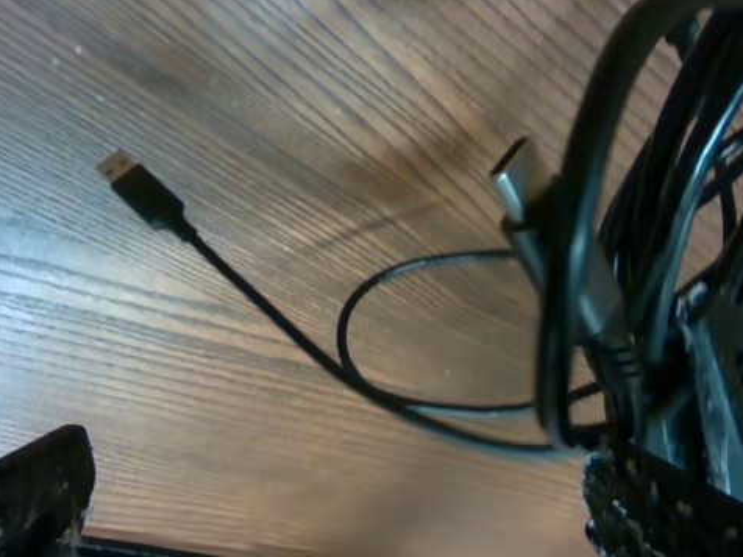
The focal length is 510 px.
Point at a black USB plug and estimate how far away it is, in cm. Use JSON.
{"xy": [141, 189], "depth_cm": 23.7}
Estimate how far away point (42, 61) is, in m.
0.202
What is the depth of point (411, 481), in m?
0.413
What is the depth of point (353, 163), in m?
0.260
